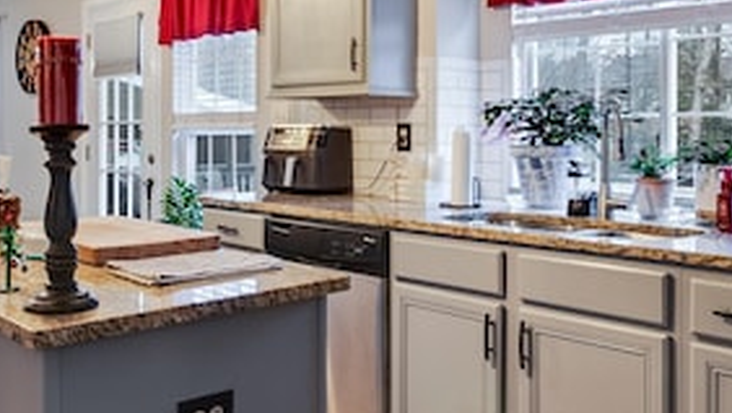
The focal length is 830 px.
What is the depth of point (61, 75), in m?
1.408
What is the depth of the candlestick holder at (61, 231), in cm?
143.0
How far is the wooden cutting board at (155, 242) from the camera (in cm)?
193.7
